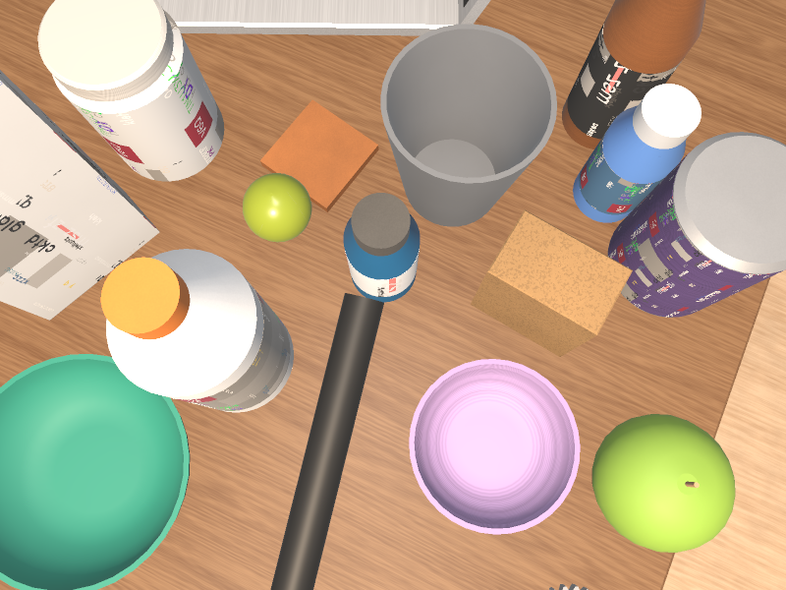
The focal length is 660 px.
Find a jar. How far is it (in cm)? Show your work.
Location: (134, 84)
Edges: (80, 112), (189, 50)
Size in the image = sqrt((189 - 80)**2 + (112 - 50)**2) = 125 px
Actual size ~ 6.7 cm
Depth = focal length * actual size / size in the image = 660 * 6.7 / 125 = 35.4 cm
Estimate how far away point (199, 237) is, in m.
0.43
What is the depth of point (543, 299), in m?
0.34
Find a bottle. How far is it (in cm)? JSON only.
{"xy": [637, 153], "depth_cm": 34.9}
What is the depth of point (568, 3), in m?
0.47
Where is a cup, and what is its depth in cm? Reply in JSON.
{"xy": [465, 118], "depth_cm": 41.7}
